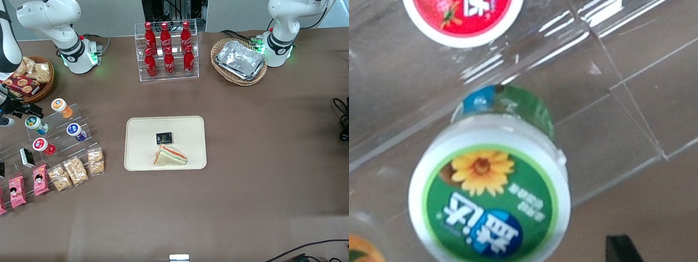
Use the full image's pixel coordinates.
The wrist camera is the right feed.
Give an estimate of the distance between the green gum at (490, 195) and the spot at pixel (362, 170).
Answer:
I get 121 mm.
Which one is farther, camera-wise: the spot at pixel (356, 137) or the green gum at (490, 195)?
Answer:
It's the spot at pixel (356, 137).
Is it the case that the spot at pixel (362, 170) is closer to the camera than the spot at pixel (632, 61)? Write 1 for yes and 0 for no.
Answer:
1
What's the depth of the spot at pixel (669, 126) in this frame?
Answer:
388 mm or so.
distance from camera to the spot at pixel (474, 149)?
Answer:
Its depth is about 151 mm.
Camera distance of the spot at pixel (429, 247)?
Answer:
It's about 163 mm away.
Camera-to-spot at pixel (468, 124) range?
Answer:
Estimated at 157 mm.
